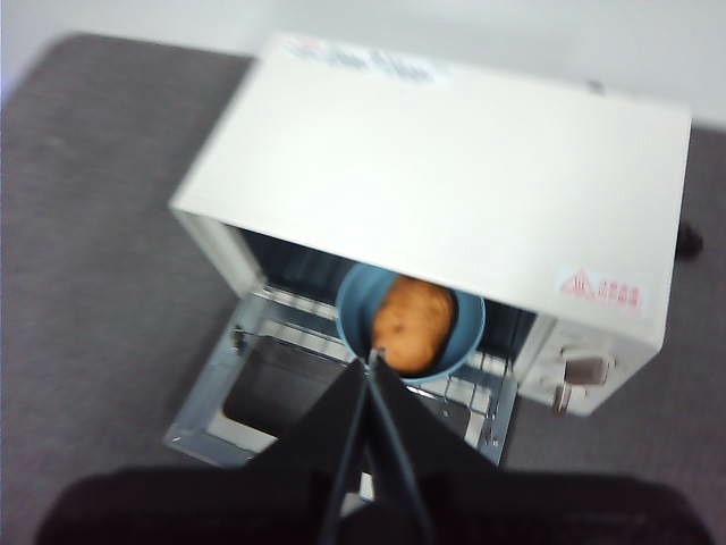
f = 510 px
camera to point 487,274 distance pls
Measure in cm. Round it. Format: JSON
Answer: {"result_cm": 34}
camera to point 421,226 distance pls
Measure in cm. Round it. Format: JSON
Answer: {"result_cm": 36}
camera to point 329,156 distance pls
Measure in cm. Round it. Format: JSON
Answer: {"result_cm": 40}
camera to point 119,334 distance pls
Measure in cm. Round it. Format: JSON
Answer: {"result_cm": 57}
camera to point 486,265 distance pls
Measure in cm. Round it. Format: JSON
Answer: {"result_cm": 34}
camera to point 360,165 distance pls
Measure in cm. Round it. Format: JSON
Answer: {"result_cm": 39}
